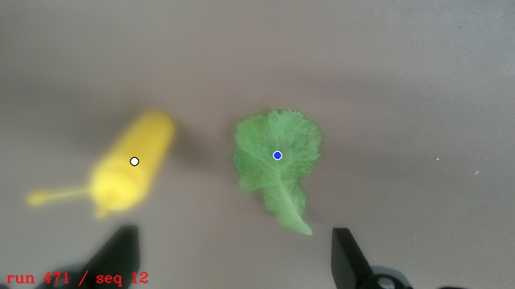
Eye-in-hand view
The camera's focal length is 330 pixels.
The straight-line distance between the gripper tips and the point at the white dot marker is 159 mm.
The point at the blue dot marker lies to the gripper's right.
